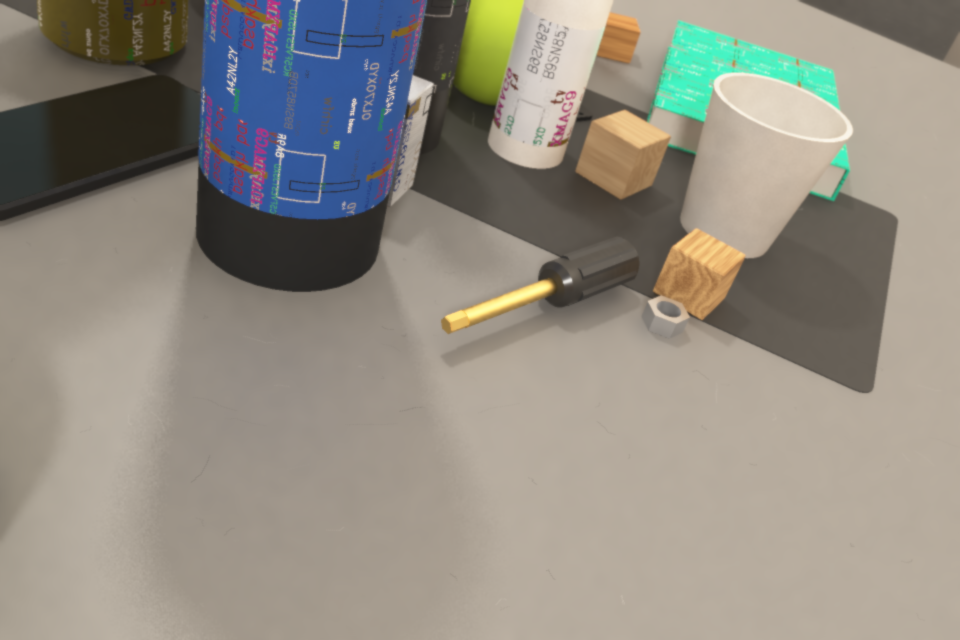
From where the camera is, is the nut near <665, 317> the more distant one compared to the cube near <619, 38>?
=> no
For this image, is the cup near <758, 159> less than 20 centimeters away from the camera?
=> no
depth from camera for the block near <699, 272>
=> around 45.6 centimeters
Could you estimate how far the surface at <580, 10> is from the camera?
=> around 49.6 centimeters
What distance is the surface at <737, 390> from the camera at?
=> around 42.9 centimeters
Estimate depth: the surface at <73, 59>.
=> around 53.2 centimeters
